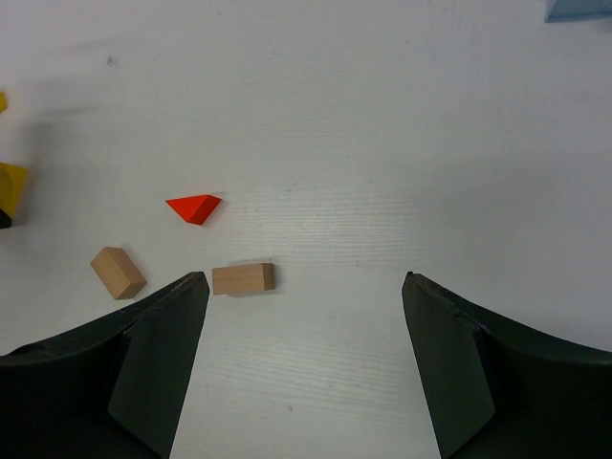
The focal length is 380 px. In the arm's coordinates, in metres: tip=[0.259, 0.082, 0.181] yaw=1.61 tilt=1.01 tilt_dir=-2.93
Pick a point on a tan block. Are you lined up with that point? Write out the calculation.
Tan block: at (243, 277)
Spot straight below the gripper: (363, 278)
Offset right in the picture ≈ -0.101 m
Offset up in the picture ≈ 0.002 m
Picture right, in the arm's axes = (cos(yaw), sin(yaw)) = (cos(1.61), sin(1.61)) = (-0.039, 0.999)
Picture up, in the arm's axes = (-sin(yaw), cos(yaw)) = (-0.999, -0.039)
Move = offset right * picture right + offset up * picture up = -0.101 * (-0.039, 0.999) + 0.002 * (-0.999, -0.039) = (0.002, -0.101) m
Goal = tip + move = (0.259, 0.082) + (0.002, -0.101) = (0.261, -0.019) m
Distance to move = sqrt(0.002^2 + (-0.101)^2) = 0.101 m
Lined up (within 0.02 m)? 0.101 >= 0.02, so no
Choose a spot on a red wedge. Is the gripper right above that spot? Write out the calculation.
Red wedge: at (194, 207)
Spot straight below the gripper: (363, 278)
Offset right in the picture ≈ -0.149 m
Offset up in the picture ≈ 0.067 m
Picture right, in the arm's axes = (cos(yaw), sin(yaw)) = (cos(1.61), sin(1.61)) = (-0.039, 0.999)
Picture up, in the arm's axes = (-sin(yaw), cos(yaw)) = (-0.999, -0.039)
Move = offset right * picture right + offset up * picture up = -0.149 * (-0.039, 0.999) + 0.067 * (-0.999, -0.039) = (-0.061, -0.151) m
Goal = tip + move = (0.259, 0.082) + (-0.061, -0.151) = (0.198, -0.069) m
Distance to move = sqrt((-0.061)^2 + (-0.151)^2) = 0.163 m
Lined up (within 0.02 m)? 0.163 >= 0.02, so no
